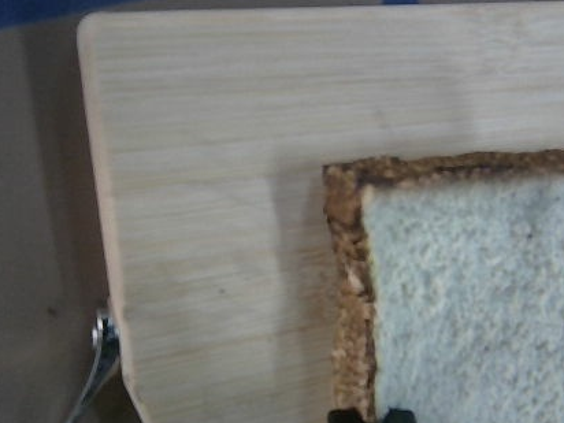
How far apart, point to point, are the spot at pixel [345, 323] and the spot at pixel [154, 229] (m)? -> Around 0.050 metres, point to point.
Could you estimate how far the spot at pixel [507, 71] is from the camera (m)? -> 0.155 metres from the camera.
What's the camera depth reading for the spot at pixel [203, 245] (m)? -> It's 0.142 metres away.
